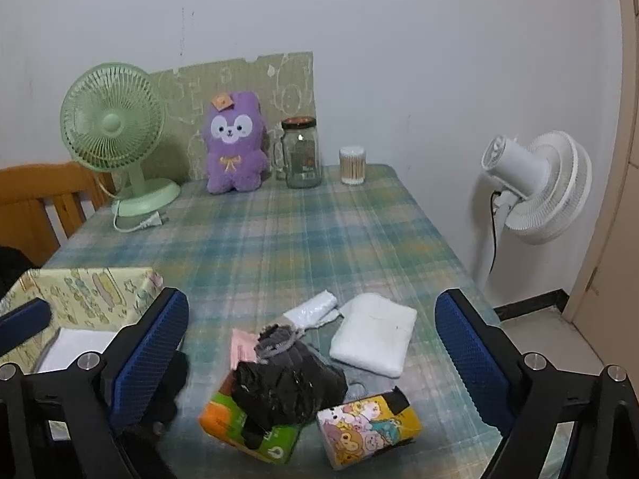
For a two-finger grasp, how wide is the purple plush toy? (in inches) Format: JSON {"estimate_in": 5}
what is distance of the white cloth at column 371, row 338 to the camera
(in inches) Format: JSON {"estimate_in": 12}
